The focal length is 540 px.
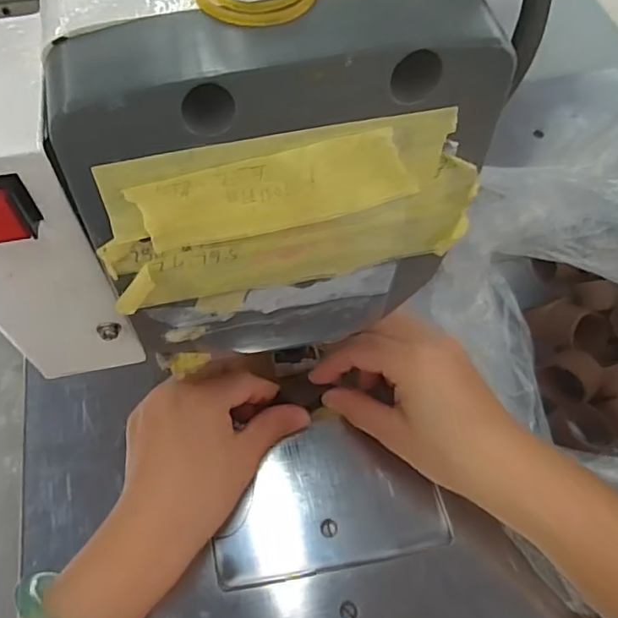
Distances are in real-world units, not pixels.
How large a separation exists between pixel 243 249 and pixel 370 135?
4.8cm

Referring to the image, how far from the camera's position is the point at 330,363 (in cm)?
31.6

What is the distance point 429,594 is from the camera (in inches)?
12.09

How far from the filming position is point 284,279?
0.571 ft

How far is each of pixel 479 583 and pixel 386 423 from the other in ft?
0.314

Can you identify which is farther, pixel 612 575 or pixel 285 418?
pixel 285 418

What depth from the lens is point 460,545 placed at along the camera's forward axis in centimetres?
31.4

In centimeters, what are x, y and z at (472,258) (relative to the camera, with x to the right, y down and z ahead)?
(8.4, -2.9, 30.5)

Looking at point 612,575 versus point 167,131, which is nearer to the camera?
point 167,131

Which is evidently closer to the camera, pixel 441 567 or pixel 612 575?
pixel 612 575

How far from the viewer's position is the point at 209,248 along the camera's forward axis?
15.1 cm

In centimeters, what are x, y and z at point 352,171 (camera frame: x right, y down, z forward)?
(1.0, -3.6, 13.9)

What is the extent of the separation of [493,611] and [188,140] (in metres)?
0.292

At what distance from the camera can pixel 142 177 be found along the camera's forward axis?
125 millimetres

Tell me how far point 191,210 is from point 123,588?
0.643 ft

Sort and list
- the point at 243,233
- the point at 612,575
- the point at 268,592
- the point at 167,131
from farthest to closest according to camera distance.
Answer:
1. the point at 268,592
2. the point at 612,575
3. the point at 243,233
4. the point at 167,131

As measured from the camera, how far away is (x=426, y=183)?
0.152m

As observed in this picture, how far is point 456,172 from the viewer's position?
0.151 metres

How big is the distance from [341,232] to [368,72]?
0.049 metres

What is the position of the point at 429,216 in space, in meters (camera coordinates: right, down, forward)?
(0.033, -0.028, 0.163)

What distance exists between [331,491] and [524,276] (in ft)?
0.609

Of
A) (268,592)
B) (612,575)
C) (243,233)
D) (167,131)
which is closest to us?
(167,131)

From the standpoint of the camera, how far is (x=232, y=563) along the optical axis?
303mm
